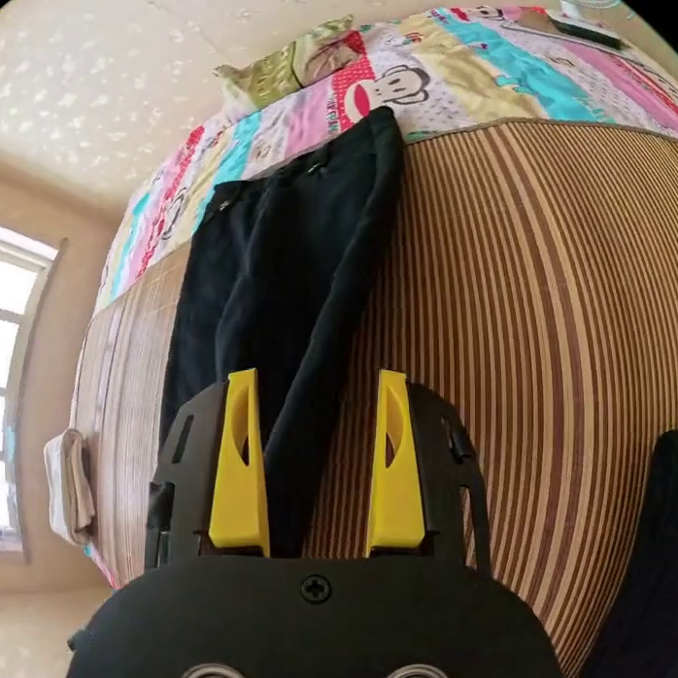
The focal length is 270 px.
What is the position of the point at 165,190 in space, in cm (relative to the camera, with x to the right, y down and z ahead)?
(-62.9, -58.6, 83.4)

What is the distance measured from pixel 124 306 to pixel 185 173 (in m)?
0.503

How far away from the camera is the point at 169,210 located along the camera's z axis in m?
0.727

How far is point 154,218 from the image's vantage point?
792 mm

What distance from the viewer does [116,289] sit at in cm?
81.0

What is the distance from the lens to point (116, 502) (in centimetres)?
45.5

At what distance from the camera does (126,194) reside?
120.4cm

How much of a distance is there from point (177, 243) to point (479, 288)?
66.9cm

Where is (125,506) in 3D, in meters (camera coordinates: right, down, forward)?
(-0.492, 0.368, 0.426)

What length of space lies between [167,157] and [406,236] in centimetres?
141.6

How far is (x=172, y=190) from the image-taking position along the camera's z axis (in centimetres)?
78.8

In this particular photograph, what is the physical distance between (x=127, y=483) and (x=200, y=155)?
40.03 inches

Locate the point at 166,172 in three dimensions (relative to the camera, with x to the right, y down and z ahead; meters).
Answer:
(-0.709, -0.748, 0.926)

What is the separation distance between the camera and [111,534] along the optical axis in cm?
44.1

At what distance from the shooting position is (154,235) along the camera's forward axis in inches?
28.59

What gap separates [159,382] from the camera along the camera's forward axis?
45.2 centimetres
